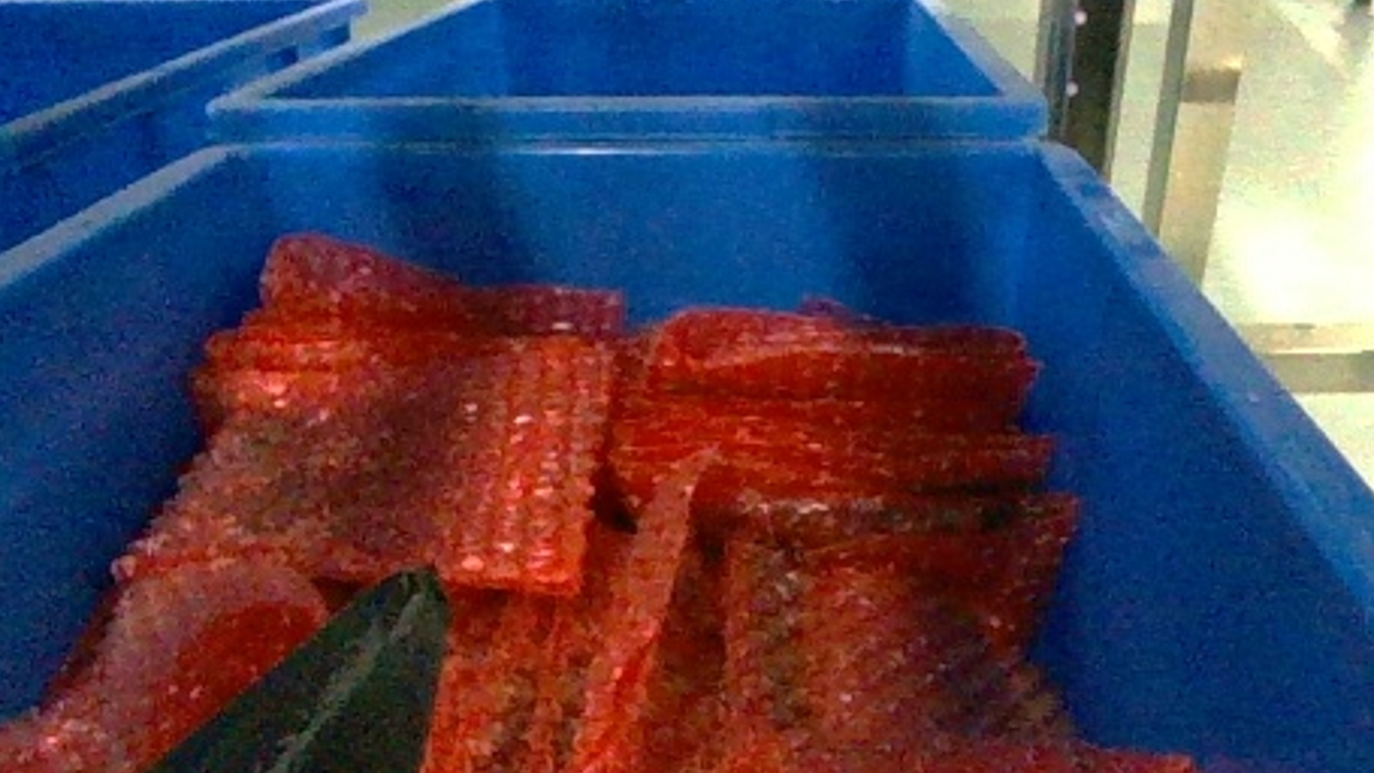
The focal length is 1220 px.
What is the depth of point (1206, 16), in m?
0.735
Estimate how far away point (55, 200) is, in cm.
53.6
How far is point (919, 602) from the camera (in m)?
0.386
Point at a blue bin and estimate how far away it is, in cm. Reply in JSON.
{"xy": [514, 64], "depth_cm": 92.6}
